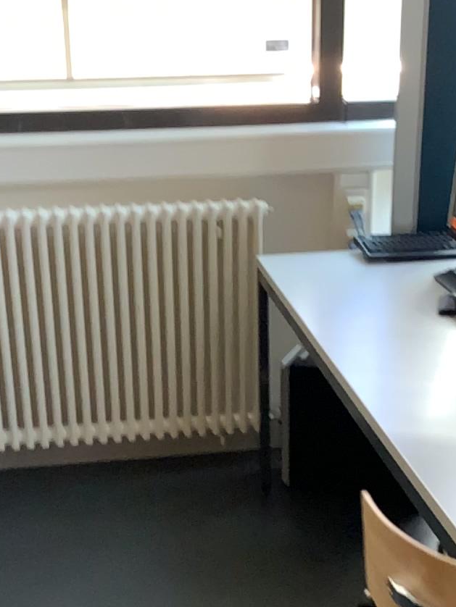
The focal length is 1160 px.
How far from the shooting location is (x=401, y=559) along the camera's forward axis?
1.61 metres

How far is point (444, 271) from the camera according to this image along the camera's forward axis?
10.0ft

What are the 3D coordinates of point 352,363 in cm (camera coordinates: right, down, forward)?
(26, 13, 243)

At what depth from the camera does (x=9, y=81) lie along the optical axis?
11.8 feet

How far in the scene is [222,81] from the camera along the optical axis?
146 inches

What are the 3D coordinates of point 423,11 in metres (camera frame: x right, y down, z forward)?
(0.53, -0.79, 3.28)

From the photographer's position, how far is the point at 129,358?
367cm

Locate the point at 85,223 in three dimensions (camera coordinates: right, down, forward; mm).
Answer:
(-421, -235, 3496)

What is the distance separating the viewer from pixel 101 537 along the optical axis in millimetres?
3228

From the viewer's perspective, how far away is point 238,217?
3581 mm

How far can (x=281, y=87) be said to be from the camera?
3.71m

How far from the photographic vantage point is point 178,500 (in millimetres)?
3463
